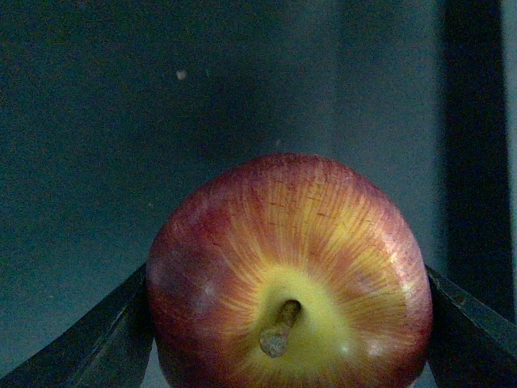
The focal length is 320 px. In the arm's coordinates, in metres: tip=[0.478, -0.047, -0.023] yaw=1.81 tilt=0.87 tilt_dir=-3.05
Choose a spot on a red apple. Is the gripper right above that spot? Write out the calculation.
Red apple: at (287, 275)
Spot straight below the gripper: (283, 270)
Gap right in the image ≈ -0.007 m
Gap up in the image ≈ -0.004 m
Image right, in the arm's axes = (cos(yaw), sin(yaw)) = (cos(1.81), sin(1.81)) = (-0.237, 0.972)
Image up, in the arm's axes = (-sin(yaw), cos(yaw)) = (-0.972, -0.237)
Move = gap right × image right + gap up × image up = -0.007 × (-0.237, 0.972) + (-0.004) × (-0.972, -0.237) = (0.006, -0.006) m
Goal = tip + move = (0.478, -0.047) + (0.006, -0.006) = (0.484, -0.053) m
Distance to move = √(0.006² + (-0.006)²) = 0.008 m
Lined up (within 0.02 m)? 0.008 < 0.02, so yes
